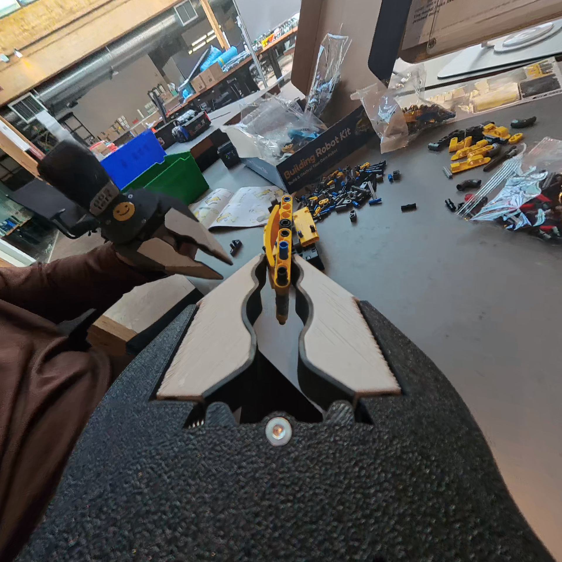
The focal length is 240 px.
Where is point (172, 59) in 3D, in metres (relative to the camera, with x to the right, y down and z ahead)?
(-2.183, -4.464, 4.747)

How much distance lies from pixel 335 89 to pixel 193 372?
2.140ft

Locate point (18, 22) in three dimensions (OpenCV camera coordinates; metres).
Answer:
(-4.744, -4.681, 4.268)

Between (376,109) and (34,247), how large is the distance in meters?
6.24

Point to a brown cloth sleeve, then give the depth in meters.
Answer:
(45,349), 0.312 meters

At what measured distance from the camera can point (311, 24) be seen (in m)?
0.56

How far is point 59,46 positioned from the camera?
4.61 metres

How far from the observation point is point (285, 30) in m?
3.97

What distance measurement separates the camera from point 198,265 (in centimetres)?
25.9

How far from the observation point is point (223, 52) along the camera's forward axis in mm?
2976

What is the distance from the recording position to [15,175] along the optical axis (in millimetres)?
4806

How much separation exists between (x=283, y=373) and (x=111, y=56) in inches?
302.11

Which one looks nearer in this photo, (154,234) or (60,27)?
(154,234)

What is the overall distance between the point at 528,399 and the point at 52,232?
6.96 metres

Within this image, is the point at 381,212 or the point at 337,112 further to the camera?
the point at 337,112

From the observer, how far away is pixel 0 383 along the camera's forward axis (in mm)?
256

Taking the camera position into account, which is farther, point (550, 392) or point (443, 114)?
point (443, 114)

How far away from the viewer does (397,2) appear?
13.56 inches
